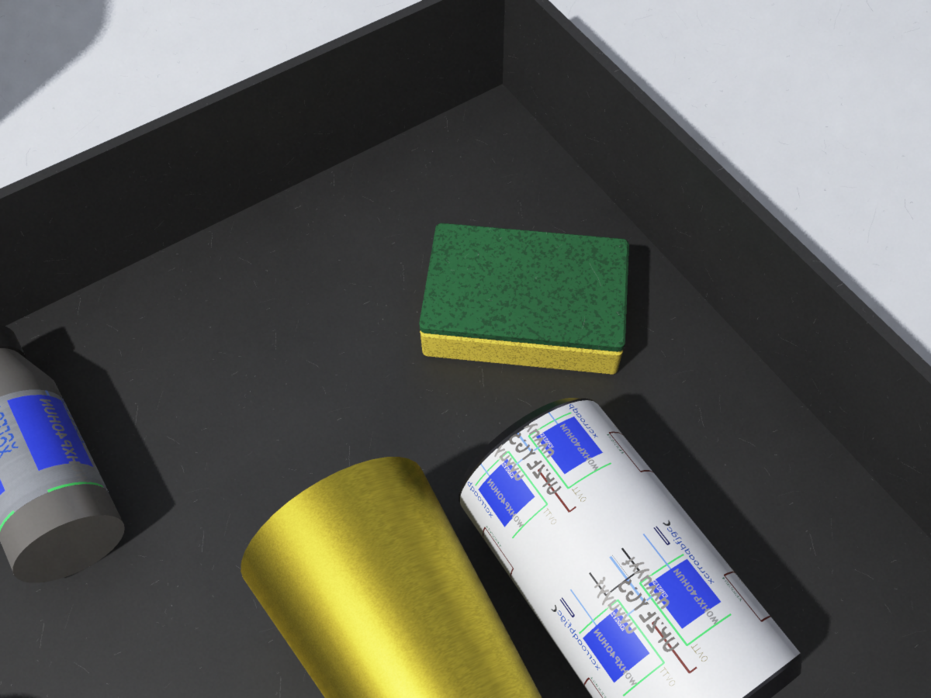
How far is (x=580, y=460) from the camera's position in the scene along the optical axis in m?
0.33

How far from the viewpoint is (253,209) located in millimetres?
468

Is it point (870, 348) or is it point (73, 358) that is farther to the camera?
point (73, 358)

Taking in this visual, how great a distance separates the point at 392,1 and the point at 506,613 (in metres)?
0.36

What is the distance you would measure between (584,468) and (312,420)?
13.8 centimetres

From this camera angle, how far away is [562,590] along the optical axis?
31.4 centimetres

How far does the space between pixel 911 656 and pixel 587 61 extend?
11.09 inches

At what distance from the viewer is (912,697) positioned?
34.7cm

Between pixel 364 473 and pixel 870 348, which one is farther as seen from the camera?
pixel 870 348

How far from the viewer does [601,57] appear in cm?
41.7

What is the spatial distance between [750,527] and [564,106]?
0.725ft

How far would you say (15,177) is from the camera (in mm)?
485

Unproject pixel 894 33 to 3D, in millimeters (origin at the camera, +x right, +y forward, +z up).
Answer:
(244, 529, 179)

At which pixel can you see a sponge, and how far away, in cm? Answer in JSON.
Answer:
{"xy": [526, 298], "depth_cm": 40.6}

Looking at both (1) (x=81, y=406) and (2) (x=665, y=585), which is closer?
(2) (x=665, y=585)

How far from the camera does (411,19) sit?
436 millimetres

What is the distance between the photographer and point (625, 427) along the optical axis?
404mm

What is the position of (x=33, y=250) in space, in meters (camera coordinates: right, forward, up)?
(-0.191, 0.411, 0.044)
